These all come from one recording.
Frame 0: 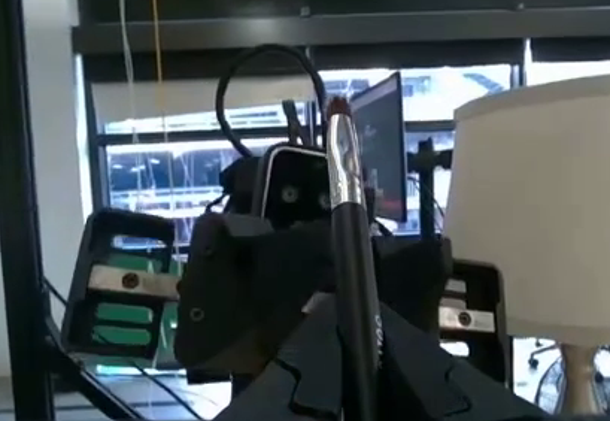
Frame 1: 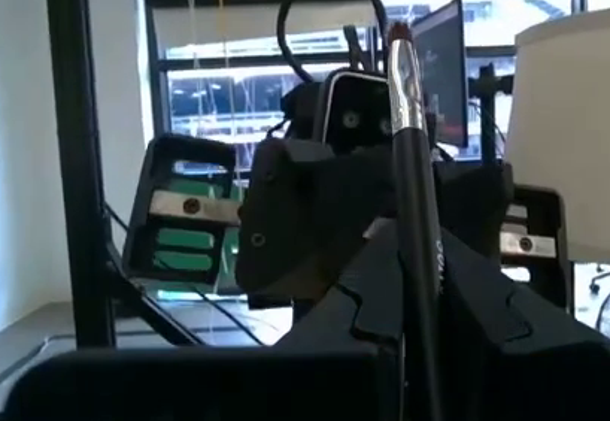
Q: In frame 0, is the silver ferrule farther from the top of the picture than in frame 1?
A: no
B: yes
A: B
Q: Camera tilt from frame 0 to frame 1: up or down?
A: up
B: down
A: B
